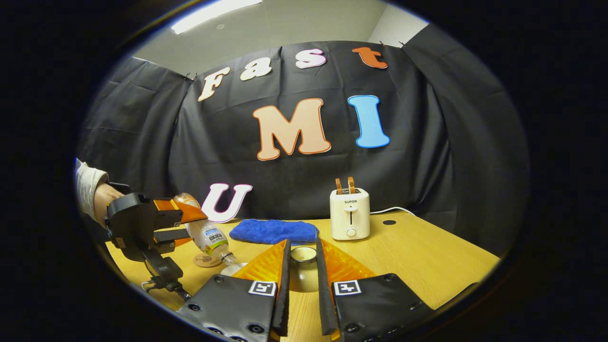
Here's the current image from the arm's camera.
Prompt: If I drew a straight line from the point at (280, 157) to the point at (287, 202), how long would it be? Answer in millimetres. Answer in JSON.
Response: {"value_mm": 273}

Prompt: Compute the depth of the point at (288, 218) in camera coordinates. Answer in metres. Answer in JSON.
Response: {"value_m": 0.81}

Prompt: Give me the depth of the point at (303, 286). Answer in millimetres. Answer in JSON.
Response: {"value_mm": 88}

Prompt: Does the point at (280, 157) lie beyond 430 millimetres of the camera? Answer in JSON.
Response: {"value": true}

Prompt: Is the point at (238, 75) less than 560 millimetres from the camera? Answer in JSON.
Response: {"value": false}

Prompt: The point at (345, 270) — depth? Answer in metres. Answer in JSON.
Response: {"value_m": 0.08}

